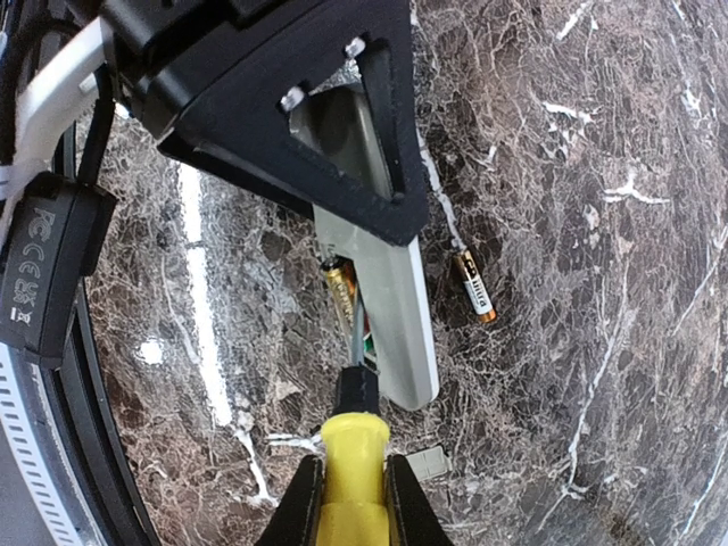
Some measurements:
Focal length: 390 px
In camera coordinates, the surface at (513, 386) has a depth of 0.232 metres.
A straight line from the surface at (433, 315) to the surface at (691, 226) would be 0.229 metres long.
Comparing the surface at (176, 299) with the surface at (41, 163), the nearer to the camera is the surface at (41, 163).
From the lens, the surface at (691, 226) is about 0.227 metres away.
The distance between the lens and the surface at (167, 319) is 0.214 metres.
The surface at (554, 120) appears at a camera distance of 0.211 metres.
